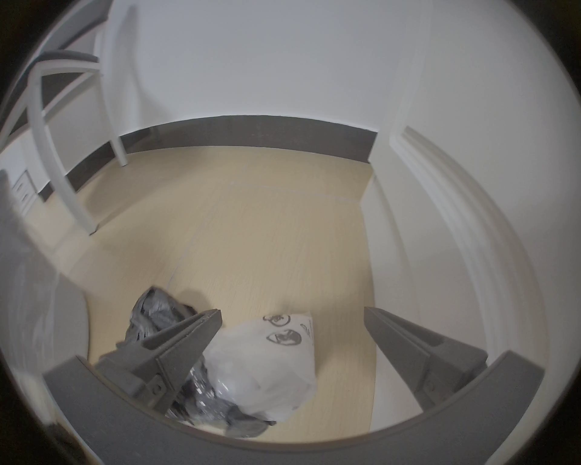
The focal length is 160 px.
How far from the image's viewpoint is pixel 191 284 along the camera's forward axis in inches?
6.43

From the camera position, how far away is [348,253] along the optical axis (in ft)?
0.68

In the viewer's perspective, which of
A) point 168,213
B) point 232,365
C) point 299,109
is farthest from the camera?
point 299,109

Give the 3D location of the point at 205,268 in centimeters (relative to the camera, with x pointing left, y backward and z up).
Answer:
(10.6, -17.8, -4.4)

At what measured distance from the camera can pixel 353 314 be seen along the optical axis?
155mm

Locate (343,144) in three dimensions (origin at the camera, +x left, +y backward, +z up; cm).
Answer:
(-14.8, -38.3, 24.6)

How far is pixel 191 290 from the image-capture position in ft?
0.52

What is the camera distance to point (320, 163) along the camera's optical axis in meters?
0.37

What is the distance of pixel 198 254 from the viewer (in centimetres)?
18.9

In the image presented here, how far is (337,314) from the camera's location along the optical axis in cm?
15.5

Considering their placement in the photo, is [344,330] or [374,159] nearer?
[344,330]

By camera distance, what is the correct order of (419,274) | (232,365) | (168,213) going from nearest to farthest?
(419,274)
(232,365)
(168,213)

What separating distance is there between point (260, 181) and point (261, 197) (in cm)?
5.5

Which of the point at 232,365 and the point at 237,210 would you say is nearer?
the point at 232,365

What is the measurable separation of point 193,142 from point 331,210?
0.51 metres

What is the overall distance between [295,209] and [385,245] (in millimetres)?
147

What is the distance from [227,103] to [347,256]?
1.592ft

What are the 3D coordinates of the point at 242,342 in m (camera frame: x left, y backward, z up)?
(0.047, -0.131, -0.108)

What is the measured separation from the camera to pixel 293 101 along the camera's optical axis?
321 millimetres

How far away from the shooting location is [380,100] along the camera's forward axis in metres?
0.27

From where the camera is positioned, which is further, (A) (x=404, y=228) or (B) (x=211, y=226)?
(B) (x=211, y=226)

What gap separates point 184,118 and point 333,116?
459 mm

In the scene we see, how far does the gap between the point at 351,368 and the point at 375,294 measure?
9.1 cm
